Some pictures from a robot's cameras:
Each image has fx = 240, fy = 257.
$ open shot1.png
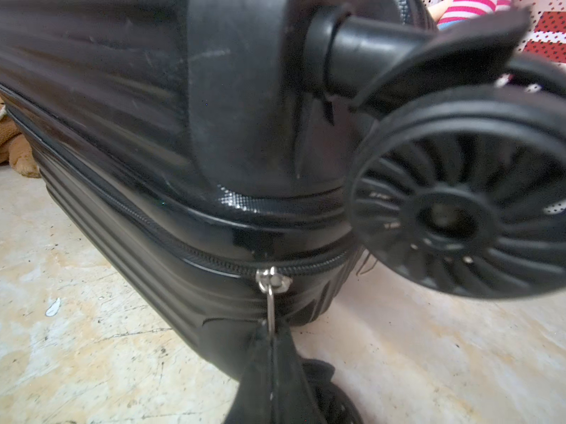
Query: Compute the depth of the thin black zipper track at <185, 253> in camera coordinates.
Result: 10.0 centimeters.
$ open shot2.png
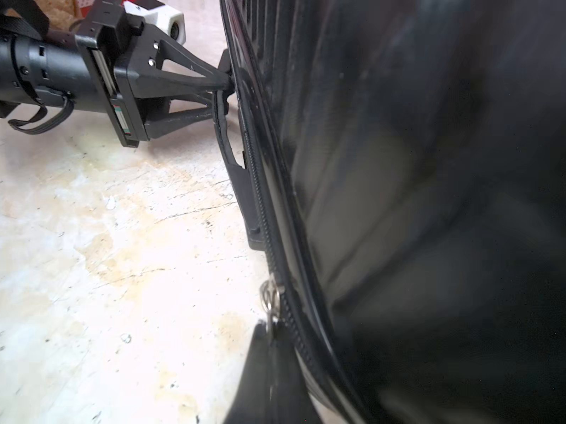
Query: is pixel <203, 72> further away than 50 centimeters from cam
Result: No.
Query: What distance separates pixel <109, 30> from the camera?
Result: 16.9 centimeters.
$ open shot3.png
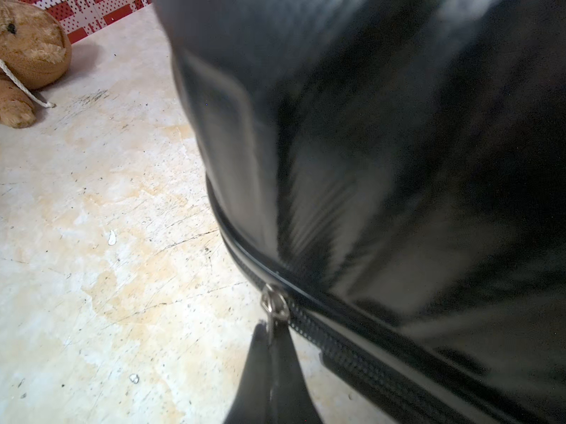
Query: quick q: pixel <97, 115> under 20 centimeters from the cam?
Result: No.
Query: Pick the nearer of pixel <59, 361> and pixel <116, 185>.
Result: Pixel <59, 361>.
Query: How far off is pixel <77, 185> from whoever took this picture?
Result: 27.2 centimeters.
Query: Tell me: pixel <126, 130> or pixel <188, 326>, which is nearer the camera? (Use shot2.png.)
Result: Pixel <188, 326>.
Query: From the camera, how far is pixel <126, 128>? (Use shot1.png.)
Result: 9.0 centimeters.
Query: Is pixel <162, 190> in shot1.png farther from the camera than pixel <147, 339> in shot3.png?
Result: No.
